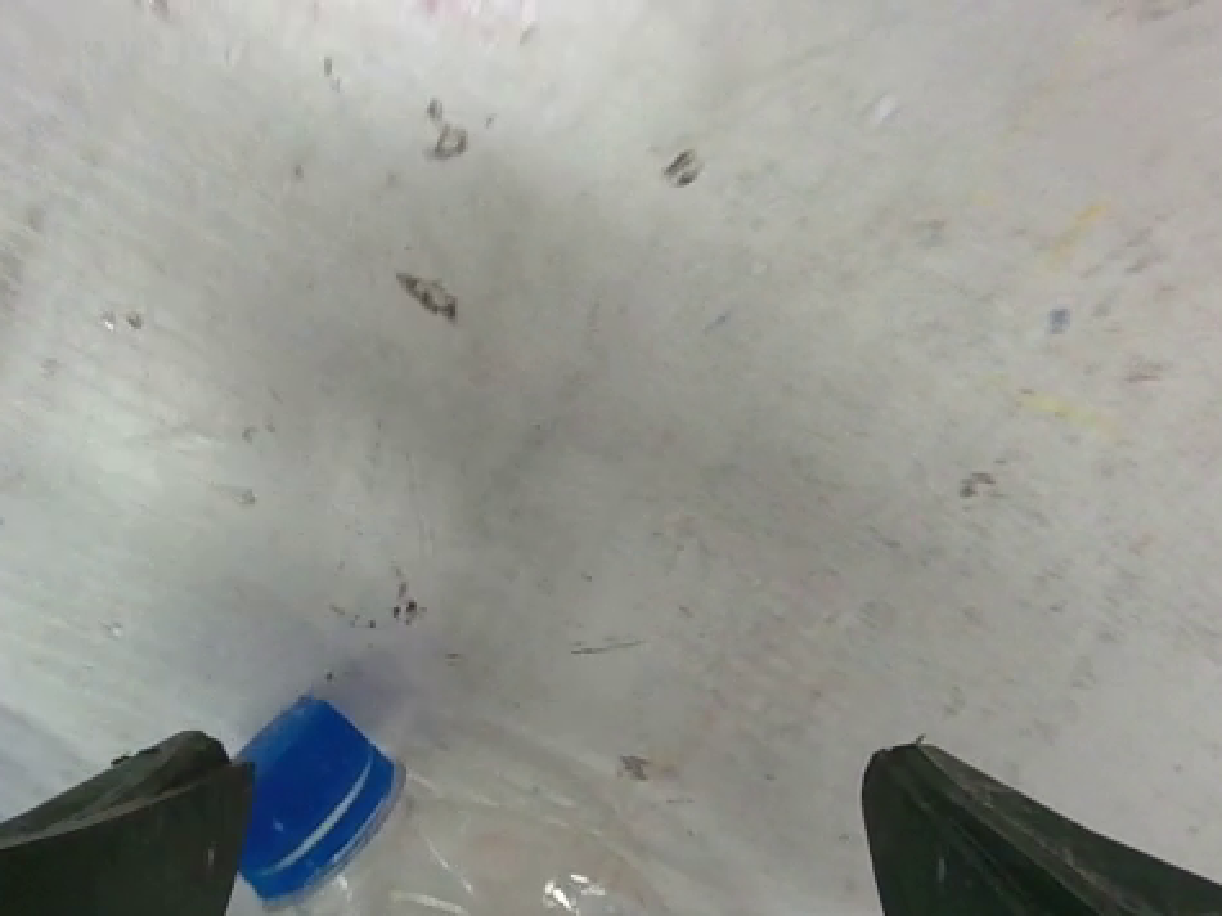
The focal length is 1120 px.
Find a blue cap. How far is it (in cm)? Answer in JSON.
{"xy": [328, 778], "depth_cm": 17.6}
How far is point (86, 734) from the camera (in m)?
0.201
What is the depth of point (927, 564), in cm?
20.8
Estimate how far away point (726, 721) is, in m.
0.215
